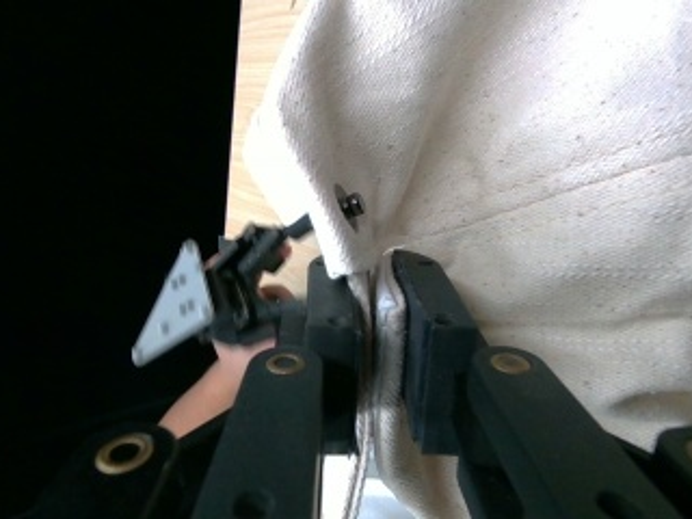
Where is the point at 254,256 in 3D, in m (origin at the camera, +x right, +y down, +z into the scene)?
(-0.076, -0.003, 0.384)

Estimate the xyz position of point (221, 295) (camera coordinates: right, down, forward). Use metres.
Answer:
(-0.100, 0.029, 0.375)

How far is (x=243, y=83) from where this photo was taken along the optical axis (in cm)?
61.9

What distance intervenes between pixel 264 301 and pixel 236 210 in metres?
0.316

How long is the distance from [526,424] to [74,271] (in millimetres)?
1072

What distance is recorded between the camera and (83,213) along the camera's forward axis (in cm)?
93.6

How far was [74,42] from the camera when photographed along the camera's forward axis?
2.804 ft

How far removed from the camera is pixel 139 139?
973mm

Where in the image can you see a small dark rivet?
(347, 200)

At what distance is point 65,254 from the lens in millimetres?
937

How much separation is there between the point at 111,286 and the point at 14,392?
28.5cm

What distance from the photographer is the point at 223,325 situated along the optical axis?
368mm

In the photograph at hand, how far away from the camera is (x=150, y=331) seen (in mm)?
341

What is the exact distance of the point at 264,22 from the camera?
574 millimetres
